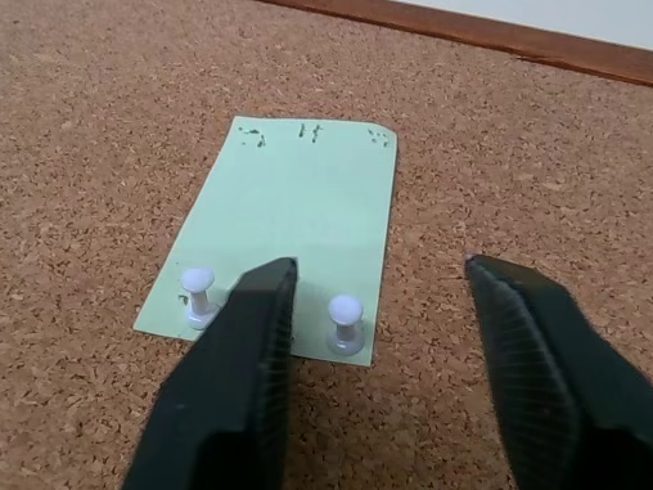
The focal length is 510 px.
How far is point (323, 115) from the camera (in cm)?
15.5
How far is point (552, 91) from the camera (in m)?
0.16
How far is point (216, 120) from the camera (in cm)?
15.4
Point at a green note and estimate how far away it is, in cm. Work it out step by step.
Location: (291, 234)
Endpoints: (187, 217), (386, 247)
Size in the image = √((386 − 187)² + (247 − 217)²) = 201 px
Physical size ≈ 5.0 cm
Distance = focal length × physical size / size in the image = 510 × 5.0 / 201 = 12.7 cm
